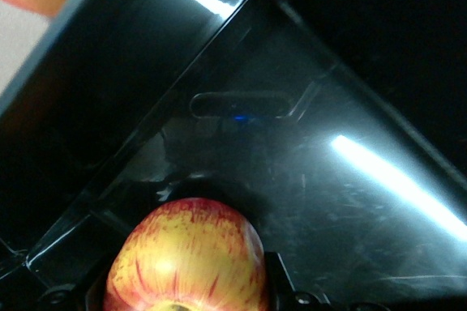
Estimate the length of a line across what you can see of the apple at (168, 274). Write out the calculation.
Actual size ≈ 6.3 cm
Endpoints: (109, 274), (266, 274)
Size in the image = 266 - 109 = 157 px
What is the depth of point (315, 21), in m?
0.148
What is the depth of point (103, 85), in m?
0.108
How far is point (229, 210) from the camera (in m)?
0.146
